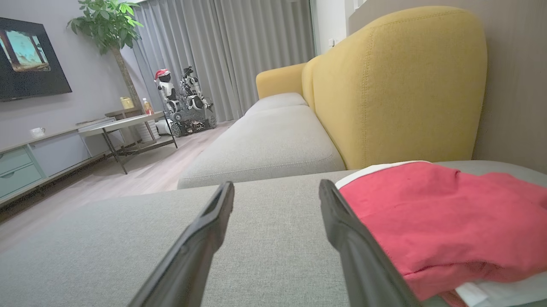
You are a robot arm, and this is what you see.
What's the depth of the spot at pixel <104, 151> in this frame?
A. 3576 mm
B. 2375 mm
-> B
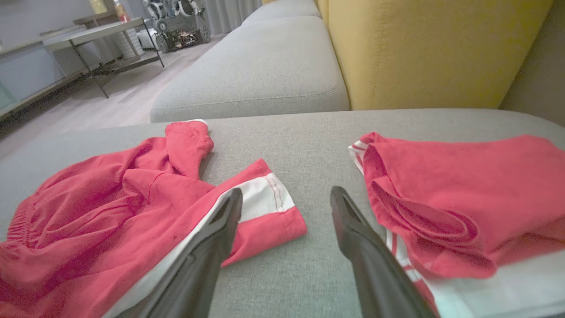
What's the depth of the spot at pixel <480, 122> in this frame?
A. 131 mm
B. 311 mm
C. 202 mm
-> B
